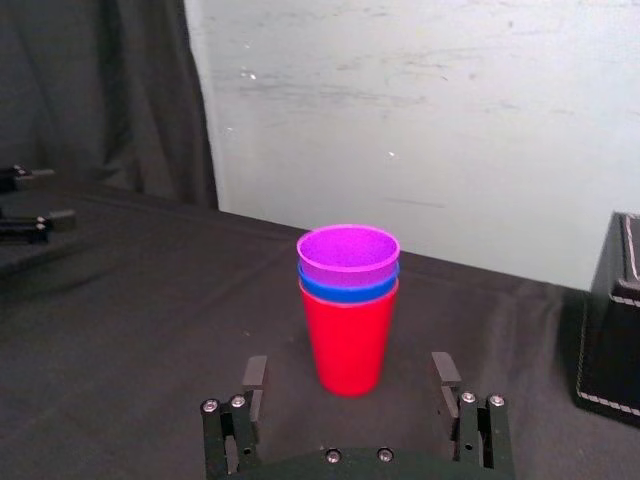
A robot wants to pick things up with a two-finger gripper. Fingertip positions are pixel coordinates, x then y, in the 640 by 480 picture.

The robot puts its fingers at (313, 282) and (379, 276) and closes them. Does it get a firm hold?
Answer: No

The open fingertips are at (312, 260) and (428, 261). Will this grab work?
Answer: No

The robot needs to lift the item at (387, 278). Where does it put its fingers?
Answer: [[283, 286], [413, 286]]

